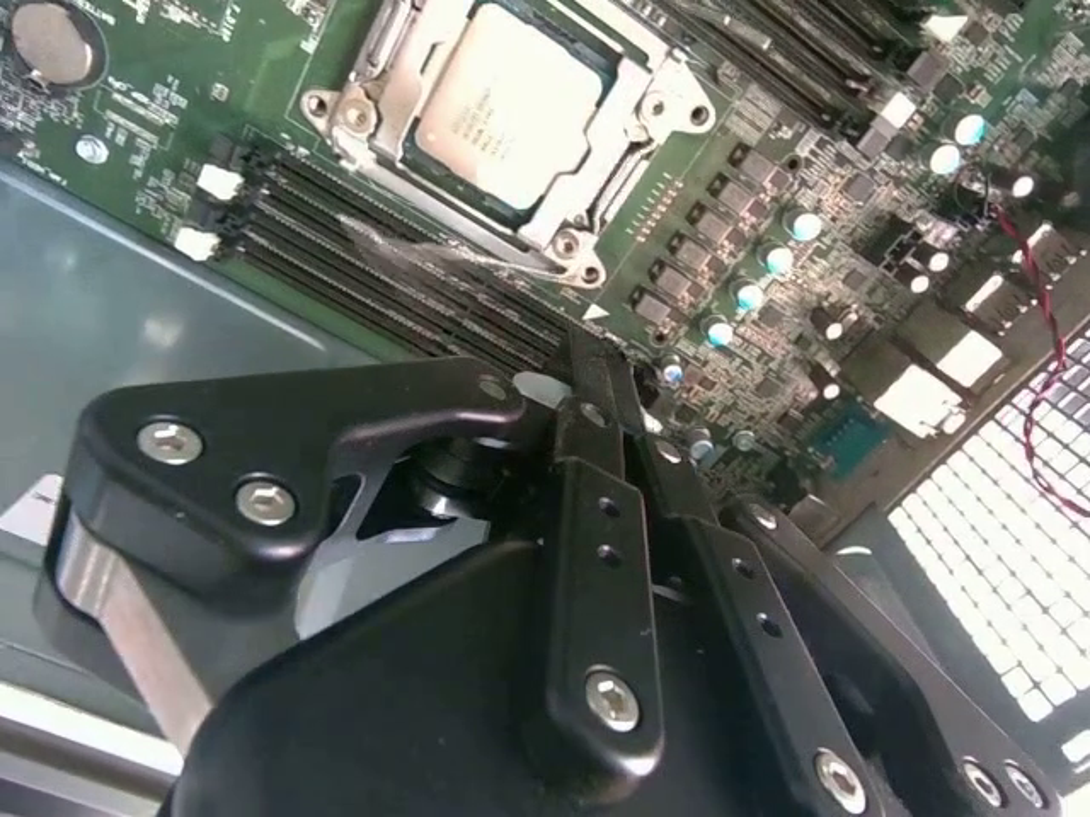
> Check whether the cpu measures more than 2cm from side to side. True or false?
True.
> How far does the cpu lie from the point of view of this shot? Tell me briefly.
Estimated at 18.9cm.
